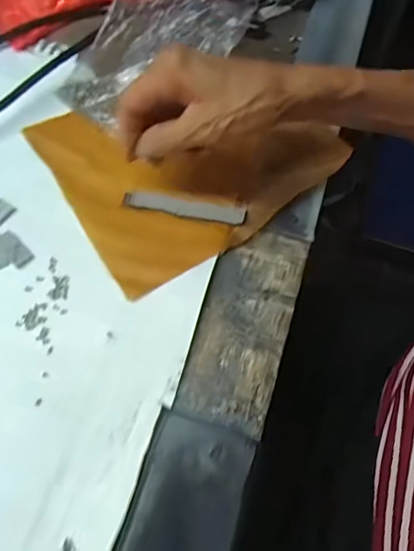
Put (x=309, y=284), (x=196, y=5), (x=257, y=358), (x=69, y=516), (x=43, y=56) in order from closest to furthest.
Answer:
(x=69, y=516)
(x=257, y=358)
(x=196, y=5)
(x=43, y=56)
(x=309, y=284)

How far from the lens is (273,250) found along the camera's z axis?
1.128 feet

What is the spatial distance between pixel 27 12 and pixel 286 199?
32.3cm

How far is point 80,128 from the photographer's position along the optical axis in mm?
388

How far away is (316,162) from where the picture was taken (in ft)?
1.12

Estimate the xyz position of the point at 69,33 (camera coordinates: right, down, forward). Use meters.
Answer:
(-0.129, -0.227, 0.434)

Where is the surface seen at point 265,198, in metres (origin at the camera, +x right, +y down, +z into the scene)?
(0.044, -0.057, 0.351)

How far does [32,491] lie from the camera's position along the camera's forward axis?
0.929 ft

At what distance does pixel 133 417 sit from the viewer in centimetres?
29.5

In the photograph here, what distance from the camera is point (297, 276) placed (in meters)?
0.34

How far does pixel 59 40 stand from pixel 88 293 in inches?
10.25

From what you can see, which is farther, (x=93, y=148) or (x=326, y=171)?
(x=93, y=148)

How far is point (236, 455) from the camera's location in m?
0.28

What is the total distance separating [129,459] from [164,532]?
42 millimetres

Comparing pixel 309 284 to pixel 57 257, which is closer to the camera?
pixel 57 257

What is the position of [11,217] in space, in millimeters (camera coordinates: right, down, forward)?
(-144, -43, 352)

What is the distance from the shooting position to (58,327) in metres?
0.32

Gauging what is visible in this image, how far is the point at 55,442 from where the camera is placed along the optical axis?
293 millimetres

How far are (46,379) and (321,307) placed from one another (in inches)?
36.50

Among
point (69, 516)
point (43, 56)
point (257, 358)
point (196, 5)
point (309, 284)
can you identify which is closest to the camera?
point (69, 516)

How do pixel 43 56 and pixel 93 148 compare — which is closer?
pixel 93 148

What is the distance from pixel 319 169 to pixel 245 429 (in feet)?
0.61

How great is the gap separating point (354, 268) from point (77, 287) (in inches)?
35.39
